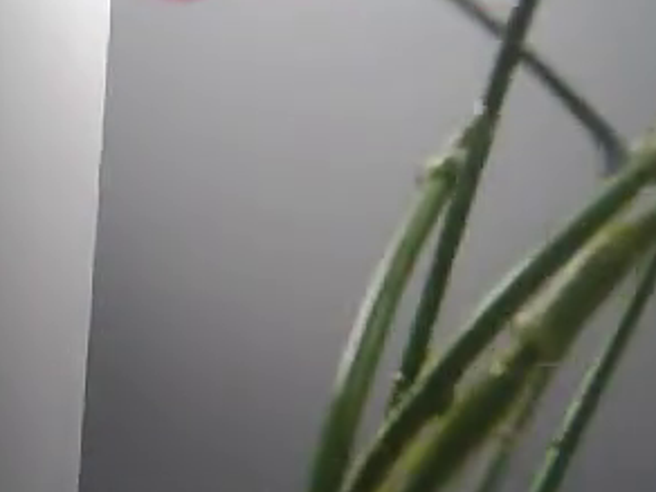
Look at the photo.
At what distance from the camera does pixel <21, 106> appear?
1.303 m
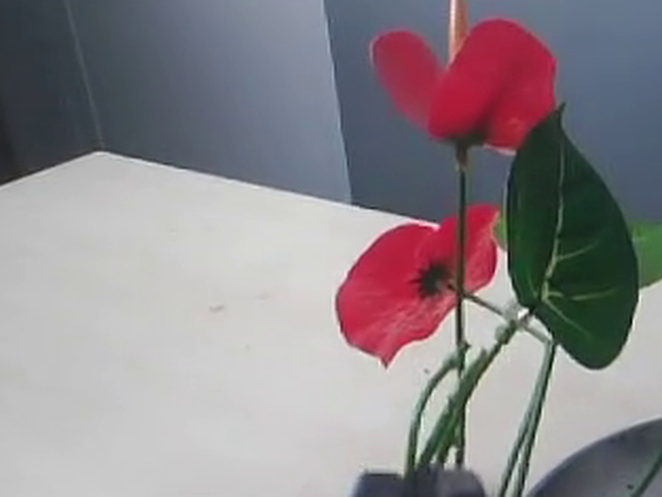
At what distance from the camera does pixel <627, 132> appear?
0.976 m
